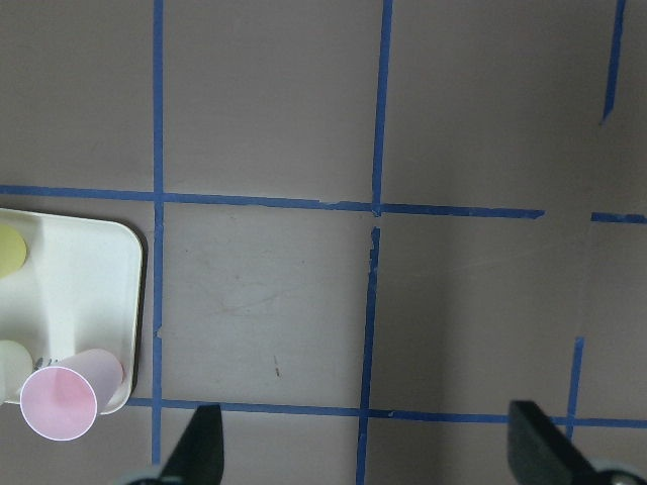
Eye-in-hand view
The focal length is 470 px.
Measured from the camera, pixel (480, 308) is 529 mm away.
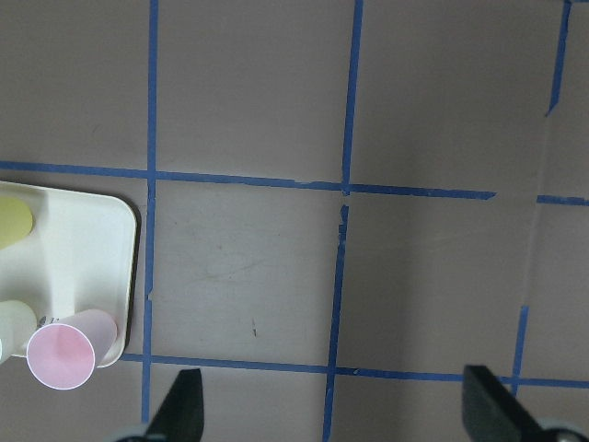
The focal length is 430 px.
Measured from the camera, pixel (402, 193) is 526 mm away.
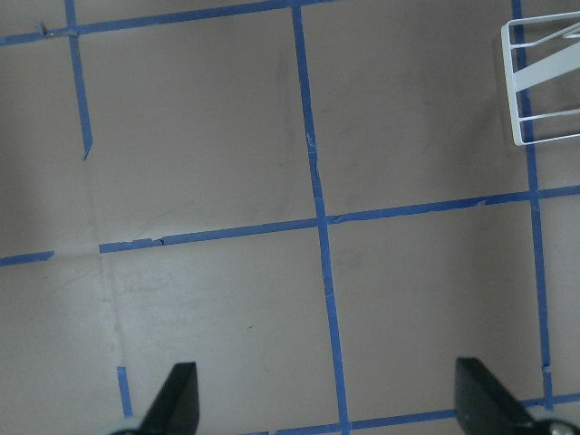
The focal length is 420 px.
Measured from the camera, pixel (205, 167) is 465 mm away.
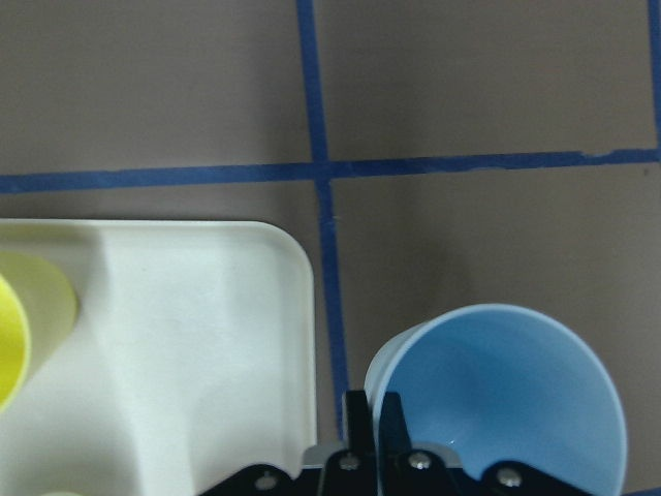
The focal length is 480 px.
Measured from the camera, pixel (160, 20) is 267 mm away.
